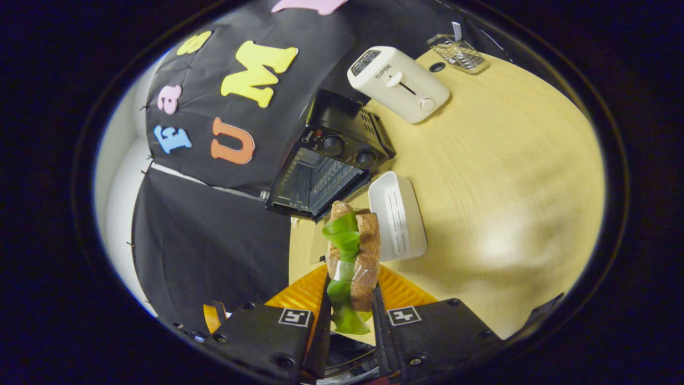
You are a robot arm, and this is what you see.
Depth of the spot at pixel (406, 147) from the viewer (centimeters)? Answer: 31.6 centimeters
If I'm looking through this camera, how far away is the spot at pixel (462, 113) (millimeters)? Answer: 210 millimeters
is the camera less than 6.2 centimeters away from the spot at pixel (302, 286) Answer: No
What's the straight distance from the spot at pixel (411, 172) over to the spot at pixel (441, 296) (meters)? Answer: 0.241 meters
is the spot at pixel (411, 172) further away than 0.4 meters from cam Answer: No
